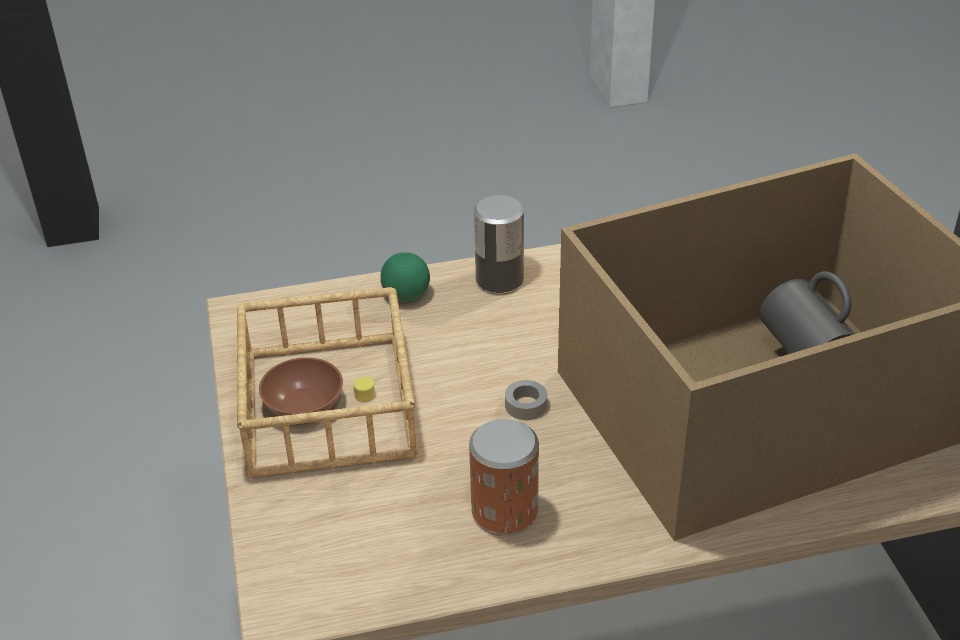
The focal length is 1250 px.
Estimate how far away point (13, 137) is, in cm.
363.0
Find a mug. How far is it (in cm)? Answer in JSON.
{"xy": [805, 313], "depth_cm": 148.4}
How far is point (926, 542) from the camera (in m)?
2.214
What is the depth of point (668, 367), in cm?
125.3
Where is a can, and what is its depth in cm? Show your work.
Pixel: (504, 475)
Edges: (504, 419), (504, 533)
Apparent size = 533 - 419 = 114 px
Physical size ~ 12.6 cm
Depth = focal length * physical size / apparent size = 1250 * 12.6 / 114 = 138.2 cm
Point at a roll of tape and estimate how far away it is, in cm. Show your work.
Pixel: (525, 408)
Edges: (505, 400), (546, 400)
Apparent size = 546 - 505 = 41 px
Physical size ~ 4.9 cm
Depth = focal length * physical size / apparent size = 1250 * 4.9 / 41 = 149.4 cm
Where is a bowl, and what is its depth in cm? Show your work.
Pixel: (301, 386)
Edges: (259, 390), (342, 380)
Apparent size = sqrt((342 - 259)**2 + (390 - 380)**2) = 84 px
Physical size ~ 10.2 cm
Depth = focal length * physical size / apparent size = 1250 * 10.2 / 84 = 151.8 cm
